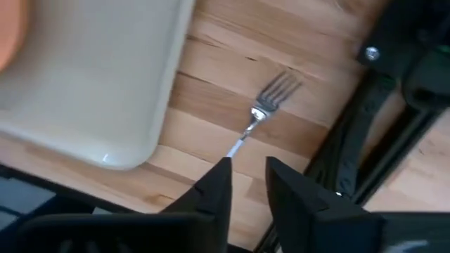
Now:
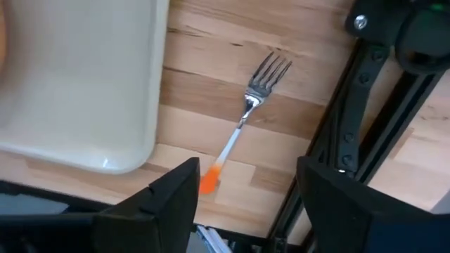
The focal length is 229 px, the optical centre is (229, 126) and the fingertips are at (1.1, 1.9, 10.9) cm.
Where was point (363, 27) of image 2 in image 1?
[375, 59]
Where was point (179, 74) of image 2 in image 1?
[191, 80]
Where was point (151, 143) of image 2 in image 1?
[154, 143]
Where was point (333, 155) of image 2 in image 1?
[332, 178]
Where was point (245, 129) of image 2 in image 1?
[247, 141]
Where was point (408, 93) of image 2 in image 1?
[409, 126]
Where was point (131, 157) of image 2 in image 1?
[132, 155]
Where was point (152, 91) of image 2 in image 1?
[163, 94]
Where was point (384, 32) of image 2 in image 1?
[394, 66]
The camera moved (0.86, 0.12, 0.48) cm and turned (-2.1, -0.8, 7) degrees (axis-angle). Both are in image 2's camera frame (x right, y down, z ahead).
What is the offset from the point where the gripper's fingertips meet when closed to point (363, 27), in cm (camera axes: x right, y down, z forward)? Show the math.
Match in image 1: (375, 59)
Lens distortion: small
Corrected for the turn = (375, 59) rotated by (2.1, 0.8, -7) degrees = (371, 31)
Disparity in x = 371 − 363 = 8 px, too small to triangulate
Estimated depth ≈ 18.8 cm
Right of the camera = (x − centre x) × depth ÷ focal length = (363 − 229) × 18.8 ÷ 229 = 11.0 cm
Down from the camera = (y − centre y) × depth ÷ focal length = (27 − 126) × 18.8 ÷ 229 = -8.1 cm
Offset = (right, down, depth) − fingertips = (11.0, -8.1, 18.8) − (1.1, 1.9, 10.9) = (9.9, -10.0, 7.9) cm
Between the fingers? no
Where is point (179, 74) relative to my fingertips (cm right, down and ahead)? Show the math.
Match in image 1: (191, 80)
Lens distortion: small
Corrected for the turn = (191, 80) rotated by (2.1, 0.8, -7) degrees = (188, 76)
Disparity in x = 188 − 179 = 9 px, too small to triangulate
Estimated depth ≈ 23.4 cm
Right of the camera = (x − centre x) × depth ÷ focal length = (179 − 229) × 23.4 ÷ 229 = -5.1 cm
Down from the camera = (y − centre y) × depth ÷ focal length = (74 − 126) × 23.4 ÷ 229 = -5.3 cm
Offset = (right, down, depth) − fingertips = (-5.1, -5.3, 23.4) − (1.1, 1.9, 10.9) = (-6.2, -7.2, 12.5) cm
Between the fingers? no
